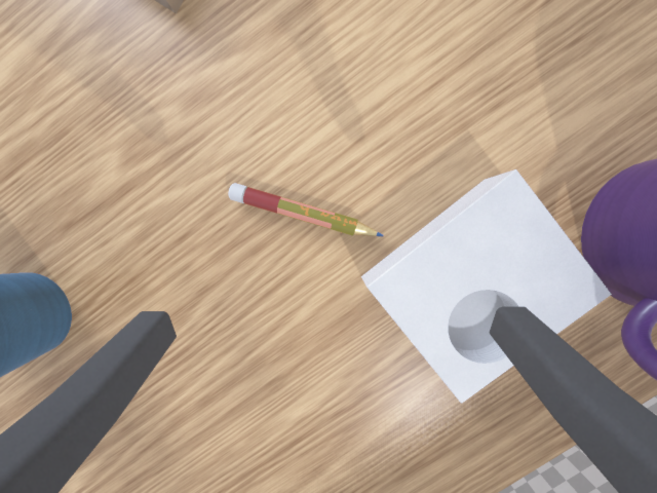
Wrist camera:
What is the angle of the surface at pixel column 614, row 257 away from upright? 0°
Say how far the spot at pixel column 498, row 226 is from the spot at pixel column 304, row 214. 0.101 m
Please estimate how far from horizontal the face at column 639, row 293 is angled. 89°
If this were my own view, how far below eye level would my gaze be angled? 86°
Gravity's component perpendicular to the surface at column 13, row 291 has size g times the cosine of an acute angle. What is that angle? 84°
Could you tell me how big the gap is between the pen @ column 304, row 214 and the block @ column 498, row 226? 0.012 m
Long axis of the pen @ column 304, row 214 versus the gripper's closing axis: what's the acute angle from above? 17°
